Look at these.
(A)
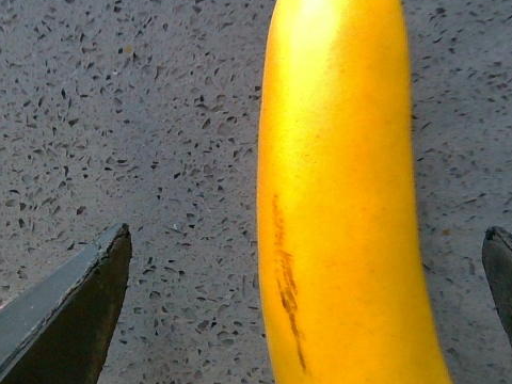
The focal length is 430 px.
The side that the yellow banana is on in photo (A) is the right.
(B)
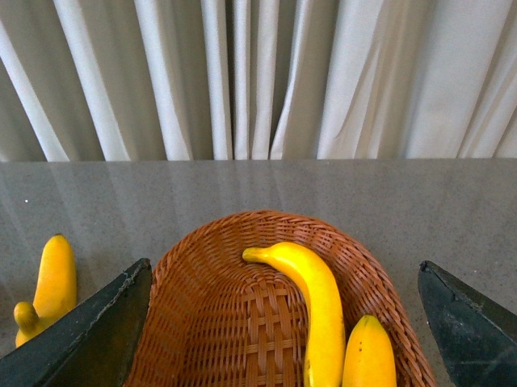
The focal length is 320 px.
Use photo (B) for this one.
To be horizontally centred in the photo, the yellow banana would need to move left.
